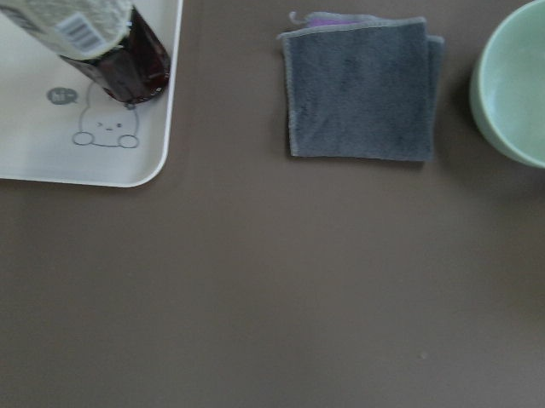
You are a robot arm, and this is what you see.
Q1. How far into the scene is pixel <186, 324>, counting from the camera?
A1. That's 34.9 cm.

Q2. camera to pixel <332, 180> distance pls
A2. Around 35.2 cm.

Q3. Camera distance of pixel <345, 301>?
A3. Somewhere near 34.7 cm.

